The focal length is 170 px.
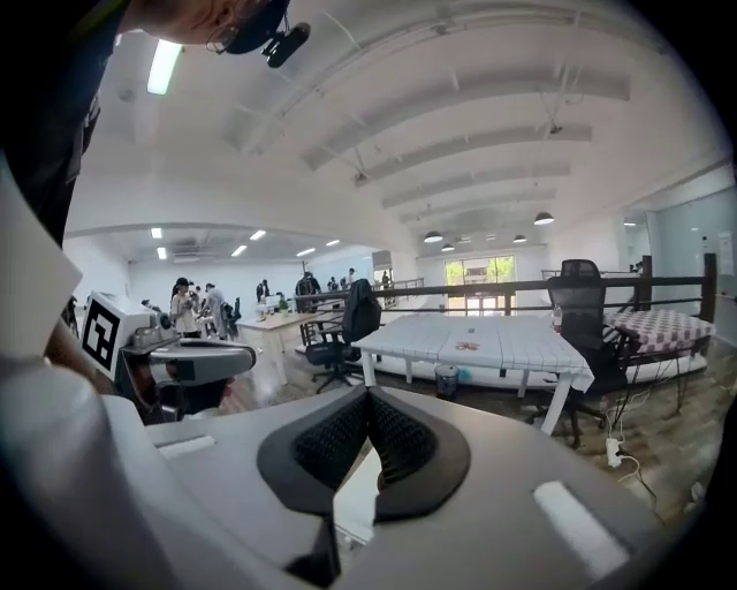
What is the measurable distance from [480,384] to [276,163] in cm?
418.7

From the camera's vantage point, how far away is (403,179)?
3.908 metres

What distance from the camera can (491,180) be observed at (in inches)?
134.58

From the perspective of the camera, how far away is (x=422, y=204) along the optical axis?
502.6cm

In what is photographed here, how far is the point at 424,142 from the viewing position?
262.2 cm

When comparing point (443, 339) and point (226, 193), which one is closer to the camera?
point (443, 339)

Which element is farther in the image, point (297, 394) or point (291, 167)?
point (291, 167)

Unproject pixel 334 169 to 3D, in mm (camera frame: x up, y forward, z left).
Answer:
(2735, 3168, 710)

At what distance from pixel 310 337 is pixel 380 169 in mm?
3879

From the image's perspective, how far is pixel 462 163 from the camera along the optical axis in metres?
3.135

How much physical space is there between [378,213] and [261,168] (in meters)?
3.465

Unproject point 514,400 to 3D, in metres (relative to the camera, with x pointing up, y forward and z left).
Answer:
(-0.869, 1.104, -1.251)

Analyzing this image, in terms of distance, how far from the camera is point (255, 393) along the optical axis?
174.8 cm

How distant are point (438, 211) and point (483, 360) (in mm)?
5841

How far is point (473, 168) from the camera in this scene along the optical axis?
331.4 centimetres

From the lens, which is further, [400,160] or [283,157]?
[400,160]

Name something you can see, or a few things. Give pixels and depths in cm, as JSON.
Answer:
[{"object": "table", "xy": [485, 338], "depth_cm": 86.0}]

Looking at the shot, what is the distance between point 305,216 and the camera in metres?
2.953
